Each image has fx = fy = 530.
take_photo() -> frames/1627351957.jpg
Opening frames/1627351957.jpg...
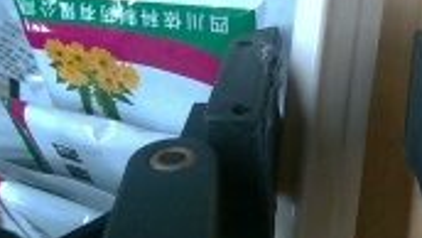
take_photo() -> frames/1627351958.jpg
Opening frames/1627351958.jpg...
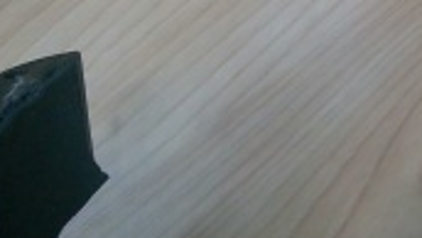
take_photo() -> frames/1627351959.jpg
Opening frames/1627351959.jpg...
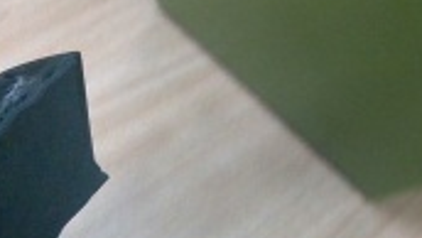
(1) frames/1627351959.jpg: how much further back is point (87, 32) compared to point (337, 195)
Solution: Close to 1.9 inches.
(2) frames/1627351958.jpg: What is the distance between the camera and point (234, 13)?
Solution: Somewhere near 5.7 inches.
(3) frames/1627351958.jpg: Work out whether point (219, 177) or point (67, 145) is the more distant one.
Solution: point (219, 177)
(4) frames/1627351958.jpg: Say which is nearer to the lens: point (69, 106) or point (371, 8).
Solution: Point (69, 106), I think.
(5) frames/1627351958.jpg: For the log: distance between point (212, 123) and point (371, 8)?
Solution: ~2.1 inches
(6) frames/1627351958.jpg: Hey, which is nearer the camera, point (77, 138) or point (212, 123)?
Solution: point (77, 138)
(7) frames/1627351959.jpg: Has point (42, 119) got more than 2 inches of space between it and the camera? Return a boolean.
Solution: true
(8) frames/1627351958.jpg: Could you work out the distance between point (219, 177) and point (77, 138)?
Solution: Roughly 1.9 inches in a straight line.
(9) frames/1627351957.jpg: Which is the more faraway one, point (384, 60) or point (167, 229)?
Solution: That would be point (384, 60).
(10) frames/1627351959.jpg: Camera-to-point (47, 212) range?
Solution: It's roughly 3.3 inches from the lens.
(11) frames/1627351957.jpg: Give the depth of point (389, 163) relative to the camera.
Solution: Roughly 5.5 inches.
